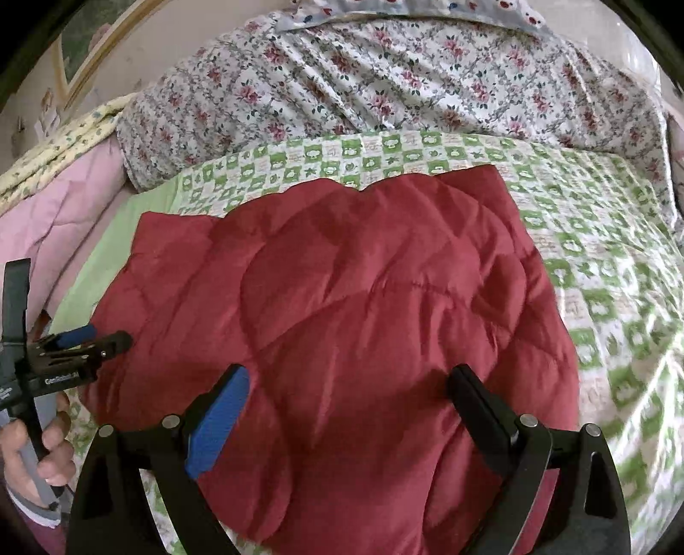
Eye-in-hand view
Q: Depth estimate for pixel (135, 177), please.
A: Around 59.2 cm
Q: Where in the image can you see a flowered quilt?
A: (385, 80)
